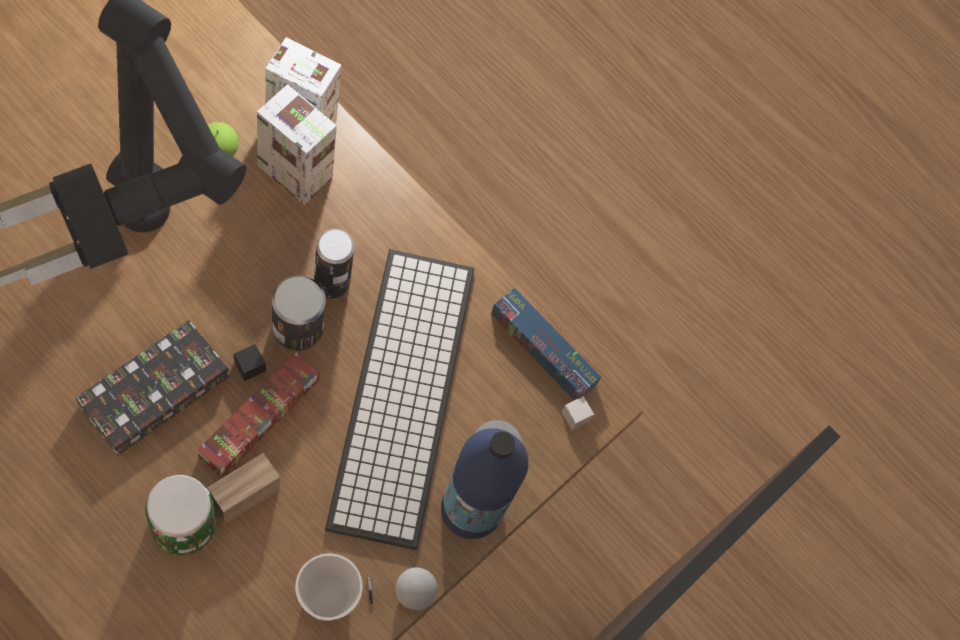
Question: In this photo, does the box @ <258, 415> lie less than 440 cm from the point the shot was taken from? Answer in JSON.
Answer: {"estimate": true}

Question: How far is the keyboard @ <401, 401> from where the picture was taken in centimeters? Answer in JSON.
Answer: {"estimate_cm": 214}

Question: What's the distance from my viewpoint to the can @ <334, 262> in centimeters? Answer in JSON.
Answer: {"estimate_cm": 208}

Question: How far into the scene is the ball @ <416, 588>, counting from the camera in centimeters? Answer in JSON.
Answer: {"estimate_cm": 200}

